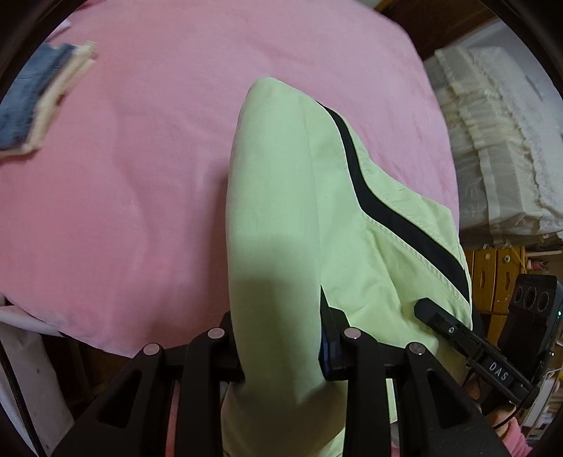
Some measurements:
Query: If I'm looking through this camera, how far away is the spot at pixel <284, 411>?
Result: It's about 6.4cm away.
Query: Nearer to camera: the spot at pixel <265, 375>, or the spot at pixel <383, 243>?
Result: Going with the spot at pixel <265, 375>.
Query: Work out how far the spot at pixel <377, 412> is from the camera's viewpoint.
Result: 3.8cm or so.
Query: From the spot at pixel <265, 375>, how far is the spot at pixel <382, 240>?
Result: approx 21.2cm
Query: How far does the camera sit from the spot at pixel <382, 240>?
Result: That's 23.2cm.
